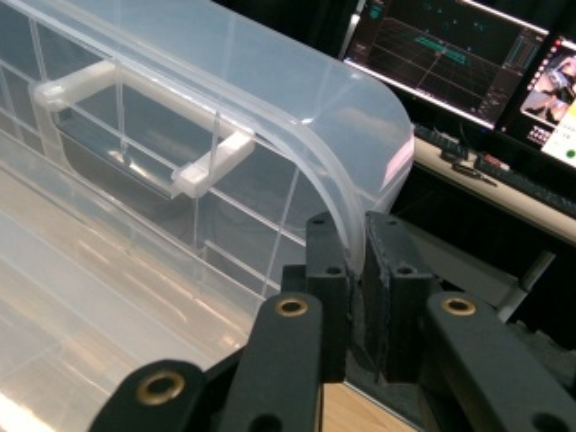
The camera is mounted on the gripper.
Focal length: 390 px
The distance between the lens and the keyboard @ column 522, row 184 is 48.1 inches.
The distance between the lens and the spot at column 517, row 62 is 50.0 inches.
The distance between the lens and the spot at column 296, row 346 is 2.4 inches.
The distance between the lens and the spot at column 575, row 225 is 40.6 inches.
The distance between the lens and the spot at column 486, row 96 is 52.8 inches.
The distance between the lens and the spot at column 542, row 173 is 53.2 inches.
